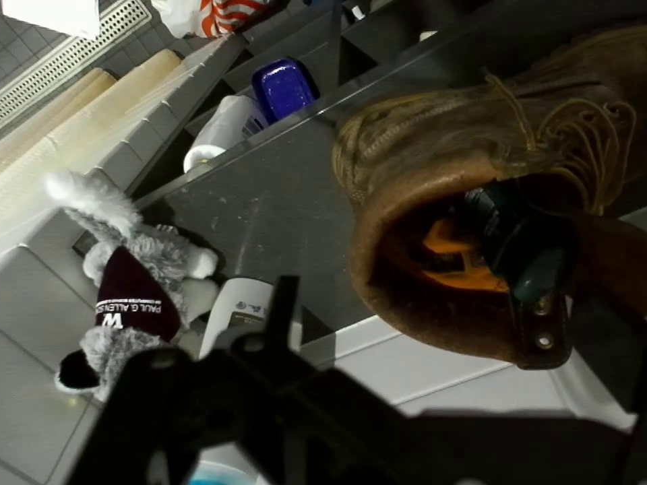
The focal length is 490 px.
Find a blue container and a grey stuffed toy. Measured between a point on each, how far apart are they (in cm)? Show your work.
Blue container: pixel (281, 86), depth ≈ 64.7 cm
Grey stuffed toy: pixel (179, 263), depth ≈ 40.6 cm
Gap in the image plane ≈ 22.8 cm
Depth gap = 64.7 - 40.6 = 24.1 cm
Total distance = √(gap in the image plane² + depth gap²) = √(22.8² + 24.1²) = 33.2 cm
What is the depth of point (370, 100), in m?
0.365
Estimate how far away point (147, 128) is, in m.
0.650
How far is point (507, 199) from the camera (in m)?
0.246
